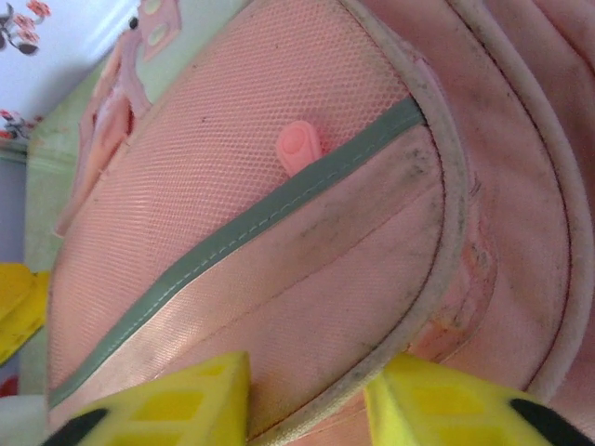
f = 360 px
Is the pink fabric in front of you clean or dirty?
Dirty
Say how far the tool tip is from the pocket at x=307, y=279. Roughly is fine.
1 inch
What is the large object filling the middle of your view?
It is a pink fabric bag that looks like a backpack.
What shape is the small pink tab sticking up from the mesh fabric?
Like a teardrop, with a rounded top
